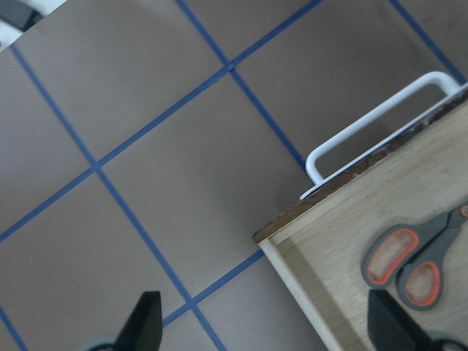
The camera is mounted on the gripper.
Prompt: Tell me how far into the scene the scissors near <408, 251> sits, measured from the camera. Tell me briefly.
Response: Estimated at 13.2 inches.

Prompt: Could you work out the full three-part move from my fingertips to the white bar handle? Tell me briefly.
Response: Looks like 7.2 inches right, 5.3 inches up and 7.1 inches forward.

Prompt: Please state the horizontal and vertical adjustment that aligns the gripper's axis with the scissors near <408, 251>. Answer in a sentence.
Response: The sideways and vertical offset from the gripper's axis to the scissors near <408, 251> is 6.2 inches right and 1.4 inches down.

